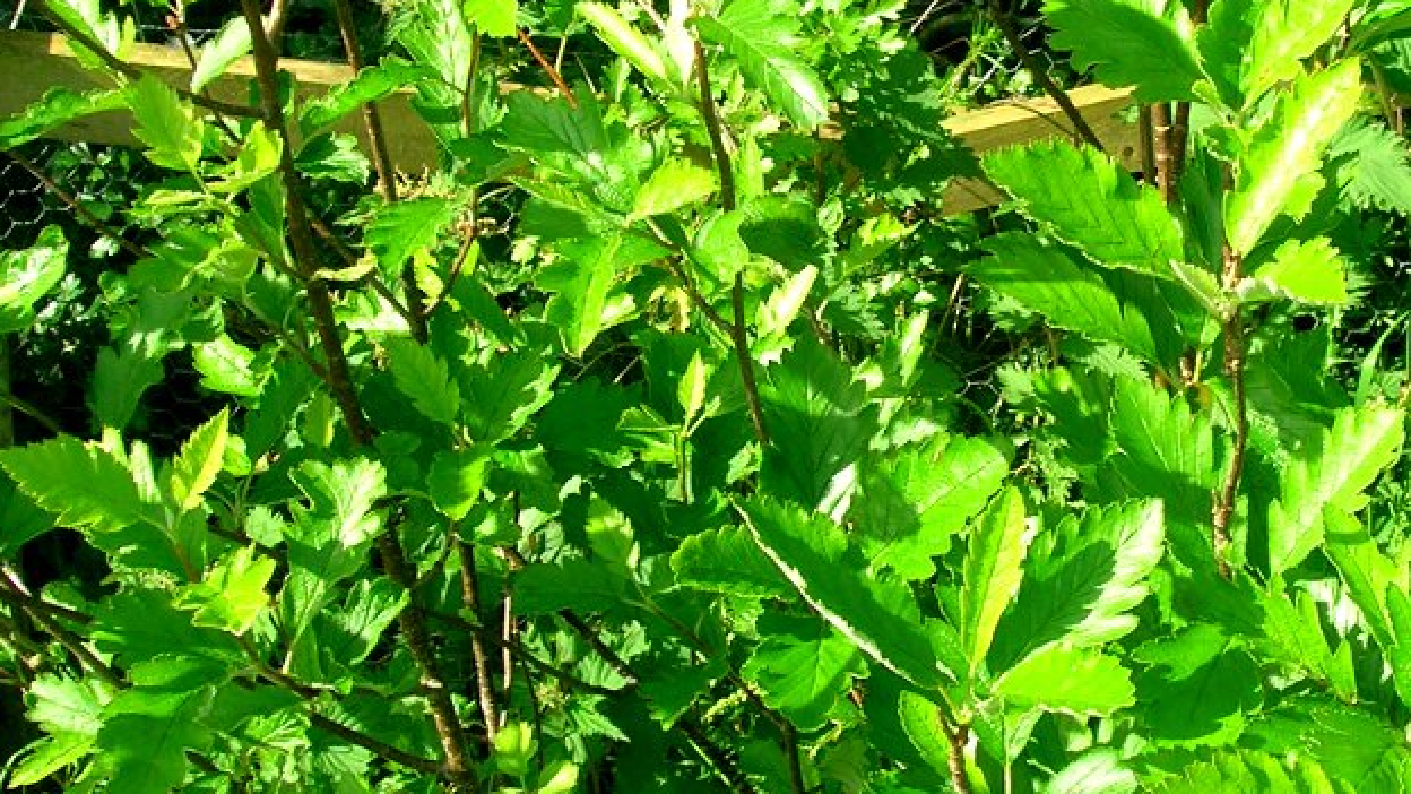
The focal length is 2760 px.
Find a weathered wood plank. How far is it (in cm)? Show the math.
Location: (1041, 127)
Edge pixels: (948, 186), (1134, 105)
Size in pixels = sqrt((1134 - 948)**2 + (186 - 105)**2) = 203 px
Real size ~ 18.0 cm
Depth = focal length * real size / size in pixels = 2760 * 18.0 / 203 = 244.7 cm
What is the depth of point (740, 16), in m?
1.244
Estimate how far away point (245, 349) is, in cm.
149.4
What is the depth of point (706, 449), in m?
1.395
